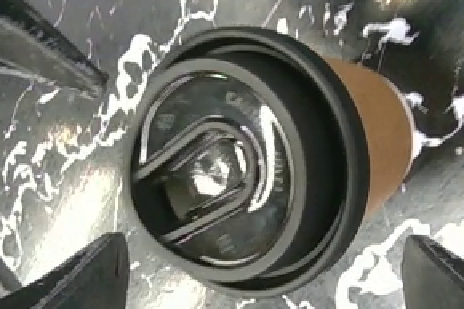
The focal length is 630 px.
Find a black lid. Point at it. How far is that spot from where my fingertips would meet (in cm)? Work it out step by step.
Where the fingertips would meet: pixel (264, 247), depth ≈ 14.9 cm
Black lid: pixel (245, 178), depth ≈ 19.0 cm
Forward = object depth - fingertip depth = 19.0 - 14.9 = 4.1 cm
Right of the fingertips ≈ -0.6 cm
Down from the fingertips ≈ -1.5 cm
Total distance = √(forward² + right² + down²) = √(4.1² + (-0.6)² + (-1.5)²) = 4.4 cm
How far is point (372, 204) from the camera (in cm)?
20.4
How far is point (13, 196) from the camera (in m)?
0.42
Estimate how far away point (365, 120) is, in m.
0.20
